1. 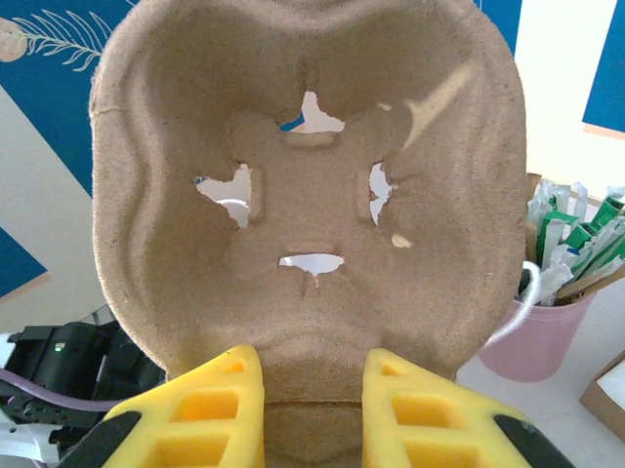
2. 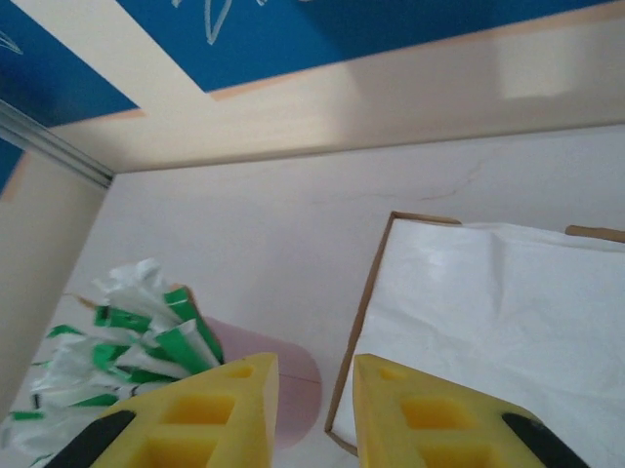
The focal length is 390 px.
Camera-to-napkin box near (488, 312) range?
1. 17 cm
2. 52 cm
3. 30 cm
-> 3
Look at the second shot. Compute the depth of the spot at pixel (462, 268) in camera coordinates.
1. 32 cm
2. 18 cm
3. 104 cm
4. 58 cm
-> 1
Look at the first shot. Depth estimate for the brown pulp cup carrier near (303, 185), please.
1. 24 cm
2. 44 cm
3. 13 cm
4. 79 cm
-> 3
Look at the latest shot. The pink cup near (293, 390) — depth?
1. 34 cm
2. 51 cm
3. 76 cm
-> 1
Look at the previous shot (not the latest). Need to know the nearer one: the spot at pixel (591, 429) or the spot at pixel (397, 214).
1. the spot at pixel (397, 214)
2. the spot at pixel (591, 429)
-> 1
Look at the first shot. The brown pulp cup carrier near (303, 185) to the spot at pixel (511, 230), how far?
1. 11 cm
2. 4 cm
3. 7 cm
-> 3
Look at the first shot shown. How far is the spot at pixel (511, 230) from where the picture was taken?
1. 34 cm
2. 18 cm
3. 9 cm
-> 3
